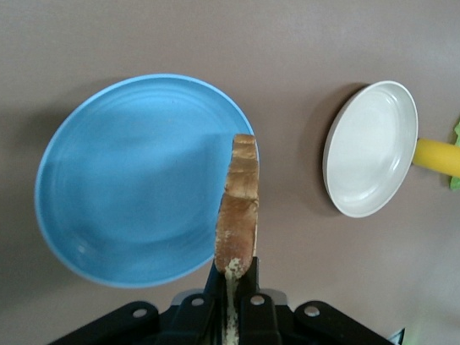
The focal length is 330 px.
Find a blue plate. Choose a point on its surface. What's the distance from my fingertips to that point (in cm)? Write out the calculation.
Where the fingertips would meet: at (234, 276), depth ≈ 16.4 cm
Blue plate: at (129, 187), depth ≈ 29.5 cm
Forward = object depth - fingertip depth = 29.5 - 16.4 = 13.1 cm
Right of the fingertips ≈ -10.3 cm
Down from the fingertips ≈ -3.1 cm
Straight-line distance = sqrt(forward^2 + right^2 + down^2) = sqrt(13.1^2 + (-10.3)^2 + (-3.1)^2) = 17.0 cm
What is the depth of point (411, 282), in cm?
72.5
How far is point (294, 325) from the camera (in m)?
0.109
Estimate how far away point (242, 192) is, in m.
0.152
